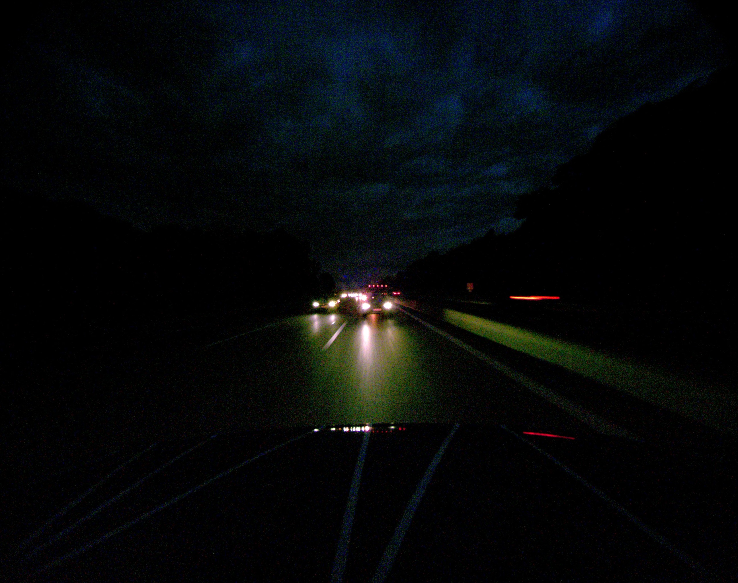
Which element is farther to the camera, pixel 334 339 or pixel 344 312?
pixel 344 312

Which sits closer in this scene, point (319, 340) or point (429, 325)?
point (319, 340)

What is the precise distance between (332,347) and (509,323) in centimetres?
498

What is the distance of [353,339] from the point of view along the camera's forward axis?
907 cm

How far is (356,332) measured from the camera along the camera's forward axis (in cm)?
1072

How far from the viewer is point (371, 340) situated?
8.86 metres

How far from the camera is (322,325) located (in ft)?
43.7

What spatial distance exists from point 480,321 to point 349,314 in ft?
38.7

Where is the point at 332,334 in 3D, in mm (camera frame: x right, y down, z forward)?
(-1523, 1600, 10358)

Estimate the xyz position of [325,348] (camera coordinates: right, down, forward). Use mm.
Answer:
(-1355, 1624, 7726)

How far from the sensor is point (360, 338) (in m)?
9.28

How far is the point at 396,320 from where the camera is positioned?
47.0ft

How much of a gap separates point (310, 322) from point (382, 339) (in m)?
6.67

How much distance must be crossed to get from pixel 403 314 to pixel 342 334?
7.82 meters

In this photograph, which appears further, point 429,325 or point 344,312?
point 344,312

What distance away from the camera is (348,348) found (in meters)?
7.76

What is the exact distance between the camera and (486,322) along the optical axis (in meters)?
8.09

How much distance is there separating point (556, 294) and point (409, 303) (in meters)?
11.9

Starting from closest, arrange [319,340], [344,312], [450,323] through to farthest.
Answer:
[319,340], [450,323], [344,312]

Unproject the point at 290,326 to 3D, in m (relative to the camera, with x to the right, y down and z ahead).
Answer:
(-4.10, 1.64, 13.24)

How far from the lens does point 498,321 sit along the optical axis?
7.27m

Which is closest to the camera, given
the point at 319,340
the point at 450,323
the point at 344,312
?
the point at 319,340

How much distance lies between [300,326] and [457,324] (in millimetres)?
7434
